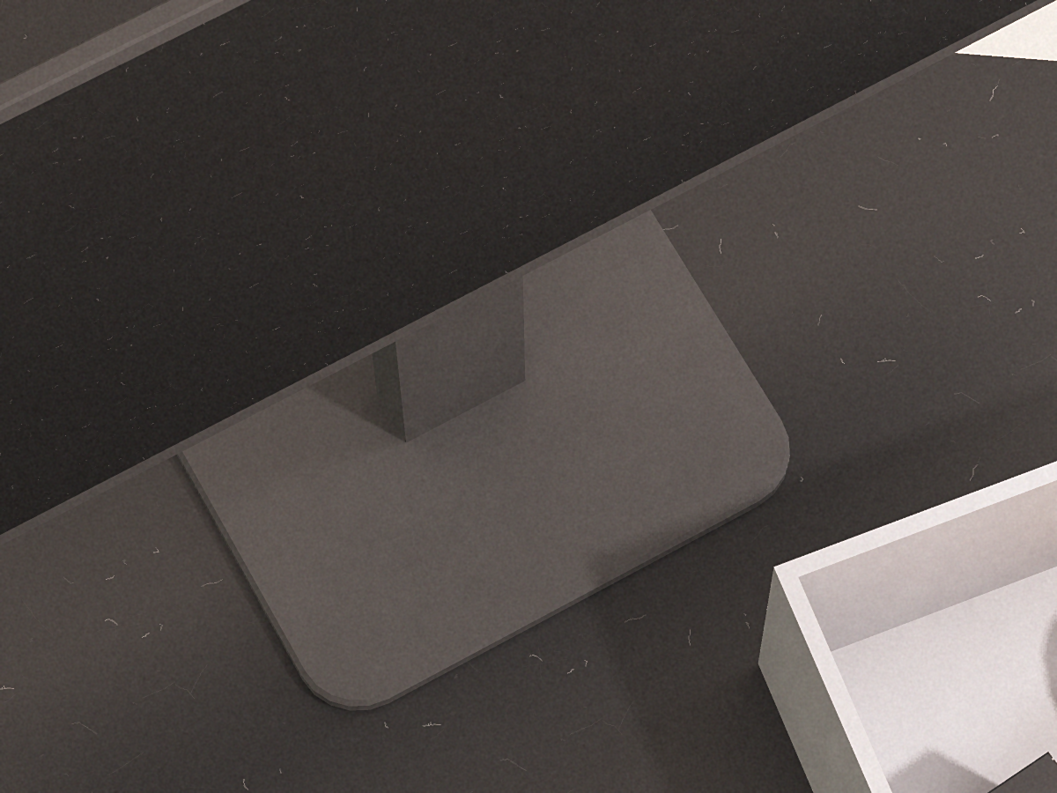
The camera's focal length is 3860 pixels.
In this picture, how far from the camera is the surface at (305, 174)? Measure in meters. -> I'd estimate 1.26 m.
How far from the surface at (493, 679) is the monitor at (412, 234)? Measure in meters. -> 0.25 m
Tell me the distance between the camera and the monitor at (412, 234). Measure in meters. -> I'd say 1.35 m.
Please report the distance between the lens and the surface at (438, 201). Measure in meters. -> I'd estimate 1.33 m.
